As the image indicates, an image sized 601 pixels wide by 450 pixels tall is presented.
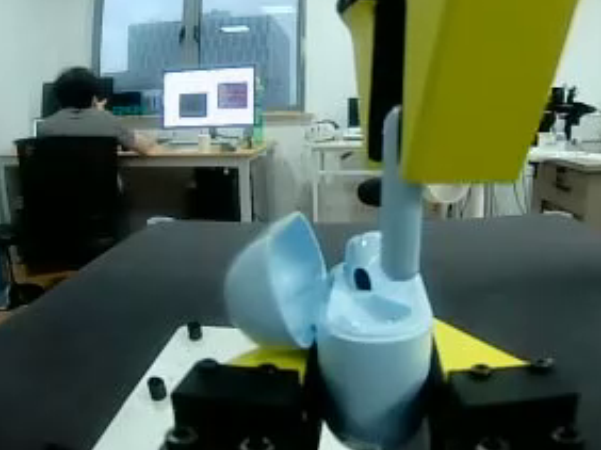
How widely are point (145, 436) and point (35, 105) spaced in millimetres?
2985

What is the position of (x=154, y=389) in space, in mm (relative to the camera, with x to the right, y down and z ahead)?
(-92, 103, 257)

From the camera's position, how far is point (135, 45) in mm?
2947

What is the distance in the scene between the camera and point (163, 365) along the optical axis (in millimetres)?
299

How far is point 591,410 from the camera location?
209 mm

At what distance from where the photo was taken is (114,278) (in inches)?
18.67

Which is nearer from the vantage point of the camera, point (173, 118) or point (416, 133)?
point (416, 133)

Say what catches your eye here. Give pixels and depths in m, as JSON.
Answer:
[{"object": "earbud", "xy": [397, 210], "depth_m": 0.075}]

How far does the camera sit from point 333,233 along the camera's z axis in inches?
24.67

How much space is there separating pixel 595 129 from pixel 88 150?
8.033 feet

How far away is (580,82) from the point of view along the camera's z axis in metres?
2.312

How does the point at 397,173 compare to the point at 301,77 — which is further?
the point at 301,77

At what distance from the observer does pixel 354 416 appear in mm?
93

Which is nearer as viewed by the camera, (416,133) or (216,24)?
(416,133)

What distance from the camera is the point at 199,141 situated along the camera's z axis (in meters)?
2.252

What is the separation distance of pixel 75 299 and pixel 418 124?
440mm

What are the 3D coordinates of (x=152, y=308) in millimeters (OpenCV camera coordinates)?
(-140, 81, 403)

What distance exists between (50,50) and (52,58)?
6.3 centimetres
